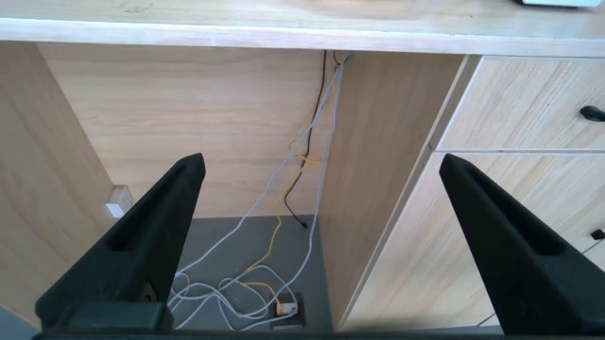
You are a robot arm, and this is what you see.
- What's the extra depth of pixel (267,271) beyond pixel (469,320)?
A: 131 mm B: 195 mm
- B: 195 mm
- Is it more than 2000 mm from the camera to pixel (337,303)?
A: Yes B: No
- B: No
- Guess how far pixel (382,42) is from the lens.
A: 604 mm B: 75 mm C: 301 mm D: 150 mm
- C: 301 mm
